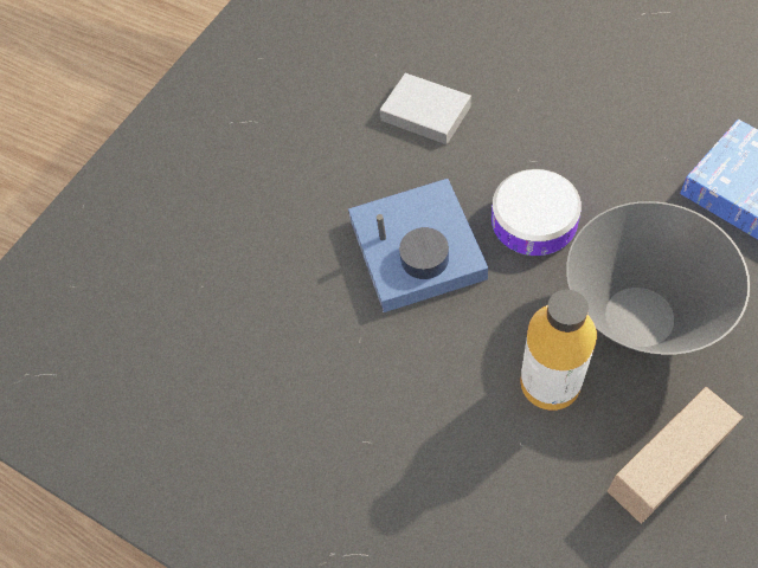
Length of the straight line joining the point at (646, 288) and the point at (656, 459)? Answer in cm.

19

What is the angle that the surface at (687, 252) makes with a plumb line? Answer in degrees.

29

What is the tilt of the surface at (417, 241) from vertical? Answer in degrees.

90

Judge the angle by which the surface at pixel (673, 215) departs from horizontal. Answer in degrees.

65

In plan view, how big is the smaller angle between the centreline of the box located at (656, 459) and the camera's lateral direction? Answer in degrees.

41

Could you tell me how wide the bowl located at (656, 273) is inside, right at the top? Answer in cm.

15

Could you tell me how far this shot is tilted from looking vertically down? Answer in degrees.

30

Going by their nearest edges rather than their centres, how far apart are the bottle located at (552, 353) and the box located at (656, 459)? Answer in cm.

7

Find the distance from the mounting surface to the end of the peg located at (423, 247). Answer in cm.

2

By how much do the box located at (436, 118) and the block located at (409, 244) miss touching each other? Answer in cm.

6

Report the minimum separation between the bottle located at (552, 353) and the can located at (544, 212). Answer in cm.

10

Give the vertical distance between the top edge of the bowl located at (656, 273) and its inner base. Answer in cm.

8

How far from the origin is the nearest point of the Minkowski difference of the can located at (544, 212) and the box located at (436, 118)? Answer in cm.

9

